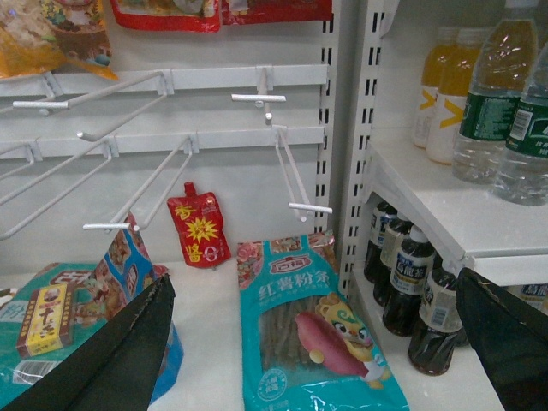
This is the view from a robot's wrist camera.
[request] I need to point straight at the teal snack bag at pixel (x=312, y=357). How much left/right, how much up/down? Reply in plain English.
[reply] 36 millimetres right and 328 millimetres down should do it.
[request] I want to know the distance between the gripper fingertips and the bottle at pixel (x=505, y=62). Reply in plain English.
[reply] The fingertips are 429 millimetres from the bottle at pixel (x=505, y=62).
[request] how far ahead of the gripper tips is the teal snack bag at pixel (x=312, y=357) along its axis
Reply in plain English.
[reply] Still 221 millimetres.
